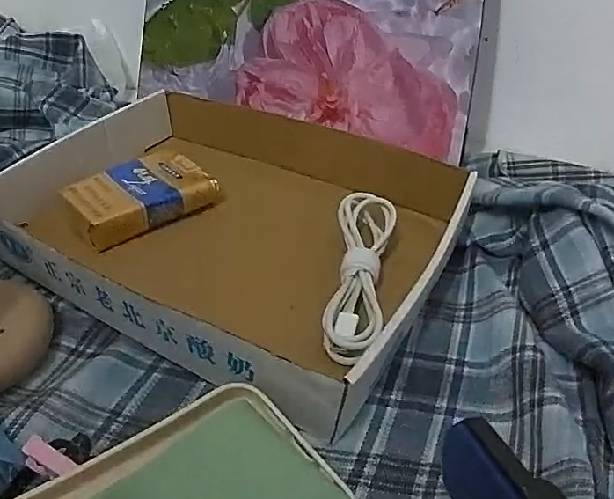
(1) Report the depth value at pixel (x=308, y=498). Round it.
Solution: 0.16m
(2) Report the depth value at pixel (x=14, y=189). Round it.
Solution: 0.29m
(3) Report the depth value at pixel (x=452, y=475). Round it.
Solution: 0.10m
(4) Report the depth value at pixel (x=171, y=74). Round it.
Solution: 0.46m
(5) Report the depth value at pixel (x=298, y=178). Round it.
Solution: 0.37m
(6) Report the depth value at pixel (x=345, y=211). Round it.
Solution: 0.30m
